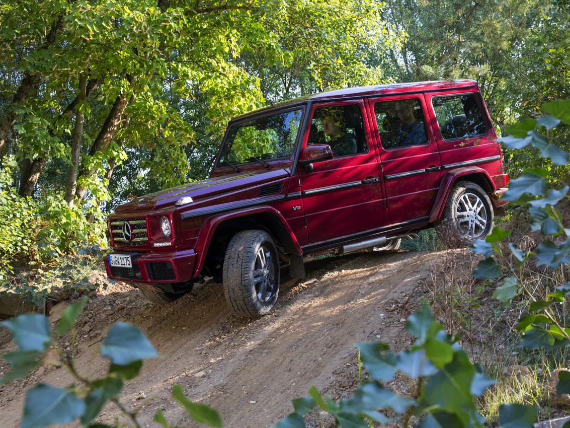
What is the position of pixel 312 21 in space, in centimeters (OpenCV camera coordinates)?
(58, -406, 1144)

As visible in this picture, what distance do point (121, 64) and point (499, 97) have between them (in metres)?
5.04

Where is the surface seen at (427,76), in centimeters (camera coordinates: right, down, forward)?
(411, -395, 1549)

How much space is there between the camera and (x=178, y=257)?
4.46 m

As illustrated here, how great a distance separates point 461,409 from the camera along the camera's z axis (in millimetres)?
784

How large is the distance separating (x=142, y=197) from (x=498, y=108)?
4057 mm

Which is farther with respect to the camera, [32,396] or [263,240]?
[263,240]

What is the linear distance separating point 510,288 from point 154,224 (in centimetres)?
354

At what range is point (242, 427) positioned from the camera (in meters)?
3.33

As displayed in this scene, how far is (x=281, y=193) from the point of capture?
16.6ft

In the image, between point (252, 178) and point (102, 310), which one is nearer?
point (252, 178)

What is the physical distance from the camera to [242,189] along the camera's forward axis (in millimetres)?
4881

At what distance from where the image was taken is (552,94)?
5.23 metres

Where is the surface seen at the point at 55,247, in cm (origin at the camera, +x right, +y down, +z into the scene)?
(-307, 45, 733)

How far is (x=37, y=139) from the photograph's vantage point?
740cm

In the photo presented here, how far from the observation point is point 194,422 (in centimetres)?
357

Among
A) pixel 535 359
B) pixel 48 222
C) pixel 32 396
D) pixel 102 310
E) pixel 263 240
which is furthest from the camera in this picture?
pixel 48 222

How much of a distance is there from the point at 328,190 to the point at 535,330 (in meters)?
3.79

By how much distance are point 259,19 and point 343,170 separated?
5.71 metres

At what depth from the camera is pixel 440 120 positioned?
20.5 ft

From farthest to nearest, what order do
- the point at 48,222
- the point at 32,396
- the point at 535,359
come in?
the point at 48,222
the point at 535,359
the point at 32,396

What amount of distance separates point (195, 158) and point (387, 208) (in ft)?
48.0

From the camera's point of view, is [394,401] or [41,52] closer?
[394,401]
